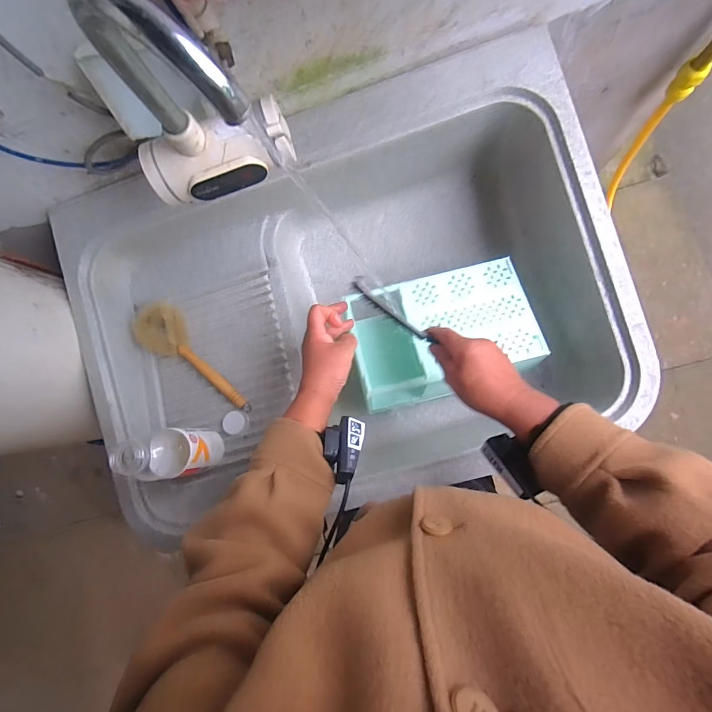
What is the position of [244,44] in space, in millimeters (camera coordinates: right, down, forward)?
(-132, -371, 450)

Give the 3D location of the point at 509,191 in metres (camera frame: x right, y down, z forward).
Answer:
(0.279, -0.300, 0.689)

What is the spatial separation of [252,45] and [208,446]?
0.523 m

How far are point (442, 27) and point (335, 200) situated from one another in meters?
0.288

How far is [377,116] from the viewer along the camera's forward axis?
55.2cm

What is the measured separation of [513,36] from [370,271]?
1.334 ft

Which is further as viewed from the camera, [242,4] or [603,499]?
[242,4]

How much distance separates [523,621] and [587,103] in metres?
0.852

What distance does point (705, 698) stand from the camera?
0.149m

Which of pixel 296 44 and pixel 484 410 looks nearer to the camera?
pixel 484 410

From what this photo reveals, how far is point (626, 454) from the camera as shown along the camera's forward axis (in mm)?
318

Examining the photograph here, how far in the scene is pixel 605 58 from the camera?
2.050 ft

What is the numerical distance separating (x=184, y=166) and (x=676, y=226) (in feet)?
5.146

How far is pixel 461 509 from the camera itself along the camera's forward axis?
27.9 centimetres

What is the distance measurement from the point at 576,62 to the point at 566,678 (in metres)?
0.795

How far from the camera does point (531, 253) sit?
27.25 inches

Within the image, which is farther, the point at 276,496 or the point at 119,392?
the point at 119,392

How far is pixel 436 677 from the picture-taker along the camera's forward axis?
17.5 centimetres

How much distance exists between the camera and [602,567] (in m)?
0.199

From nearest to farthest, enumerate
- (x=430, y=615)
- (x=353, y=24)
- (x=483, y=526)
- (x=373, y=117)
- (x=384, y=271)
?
1. (x=430, y=615)
2. (x=483, y=526)
3. (x=353, y=24)
4. (x=373, y=117)
5. (x=384, y=271)

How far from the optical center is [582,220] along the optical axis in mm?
524

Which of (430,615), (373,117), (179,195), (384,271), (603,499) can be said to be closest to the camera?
(430,615)

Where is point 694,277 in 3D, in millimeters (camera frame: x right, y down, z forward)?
(1140, -264, 1276)
